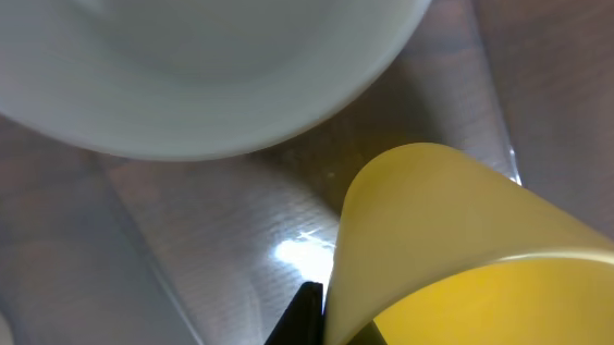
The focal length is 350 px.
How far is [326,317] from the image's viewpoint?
0.075m

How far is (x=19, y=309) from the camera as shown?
14.6 centimetres

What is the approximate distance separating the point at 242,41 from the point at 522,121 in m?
0.122

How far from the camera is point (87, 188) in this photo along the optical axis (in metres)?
0.139

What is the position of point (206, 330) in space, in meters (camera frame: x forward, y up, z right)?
(0.157, -0.070, -0.044)

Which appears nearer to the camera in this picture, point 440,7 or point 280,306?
point 440,7

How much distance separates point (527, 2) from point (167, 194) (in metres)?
0.165

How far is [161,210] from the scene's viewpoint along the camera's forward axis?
0.470ft

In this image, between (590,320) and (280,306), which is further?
(280,306)

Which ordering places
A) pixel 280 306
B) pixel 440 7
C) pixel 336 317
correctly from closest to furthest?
pixel 336 317, pixel 440 7, pixel 280 306

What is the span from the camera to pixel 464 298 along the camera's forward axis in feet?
0.400

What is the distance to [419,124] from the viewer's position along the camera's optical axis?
0.480 feet

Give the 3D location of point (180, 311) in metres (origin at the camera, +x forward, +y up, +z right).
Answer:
(0.154, -0.060, -0.055)

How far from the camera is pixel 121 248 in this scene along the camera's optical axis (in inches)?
5.71

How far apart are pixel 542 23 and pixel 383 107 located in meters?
0.076

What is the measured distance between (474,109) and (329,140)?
6.4 cm

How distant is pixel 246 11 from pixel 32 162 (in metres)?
0.097

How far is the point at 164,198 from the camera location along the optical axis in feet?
0.466

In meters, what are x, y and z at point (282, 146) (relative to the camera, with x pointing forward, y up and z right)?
(0.142, 0.010, -0.010)

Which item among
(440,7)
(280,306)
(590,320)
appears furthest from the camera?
(280,306)

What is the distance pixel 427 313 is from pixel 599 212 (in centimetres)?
11.6

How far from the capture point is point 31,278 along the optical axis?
0.144 meters

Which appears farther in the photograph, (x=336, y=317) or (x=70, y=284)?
(x=70, y=284)
